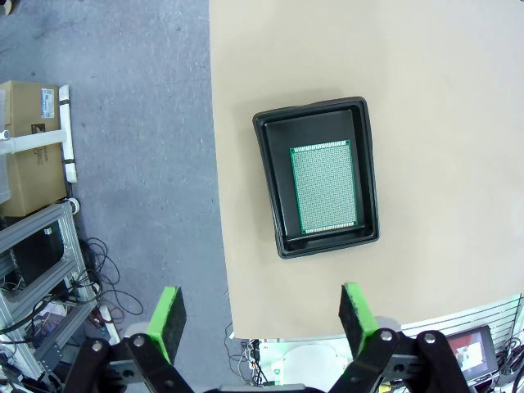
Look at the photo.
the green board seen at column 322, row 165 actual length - 4.7 in
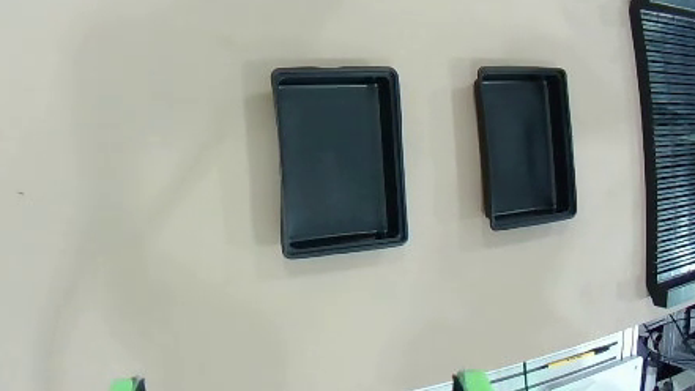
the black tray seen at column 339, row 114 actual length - 7.4 in
